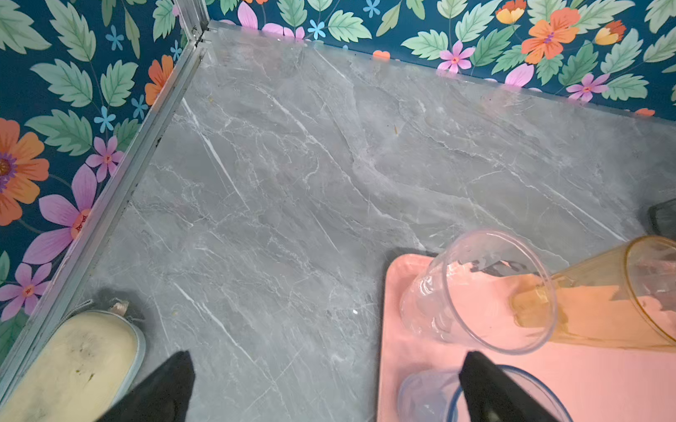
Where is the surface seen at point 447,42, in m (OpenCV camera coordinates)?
(0.189, -0.273, 0.483)

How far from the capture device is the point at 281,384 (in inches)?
11.12

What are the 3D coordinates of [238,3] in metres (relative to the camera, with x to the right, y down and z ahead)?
(-0.174, -0.340, 0.479)

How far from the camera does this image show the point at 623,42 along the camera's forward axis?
17.42 inches

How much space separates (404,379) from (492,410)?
0.255 meters

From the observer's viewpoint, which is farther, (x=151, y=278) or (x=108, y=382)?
(x=151, y=278)

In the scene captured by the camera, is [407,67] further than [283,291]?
Yes

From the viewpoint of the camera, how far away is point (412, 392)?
0.240m

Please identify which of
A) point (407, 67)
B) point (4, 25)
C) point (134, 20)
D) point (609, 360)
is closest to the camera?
point (4, 25)

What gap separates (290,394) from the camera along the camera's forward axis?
0.919 feet

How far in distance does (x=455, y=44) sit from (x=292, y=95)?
0.296 metres

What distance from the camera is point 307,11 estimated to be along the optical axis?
0.473 meters

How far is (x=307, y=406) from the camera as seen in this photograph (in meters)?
0.278

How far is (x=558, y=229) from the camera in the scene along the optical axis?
393mm

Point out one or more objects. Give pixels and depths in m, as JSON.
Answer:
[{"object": "beige dish", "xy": [65, 384], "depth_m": 0.224}]

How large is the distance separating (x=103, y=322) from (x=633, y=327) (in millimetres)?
439

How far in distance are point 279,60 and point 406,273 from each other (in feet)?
1.246

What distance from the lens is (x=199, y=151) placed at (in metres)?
0.380
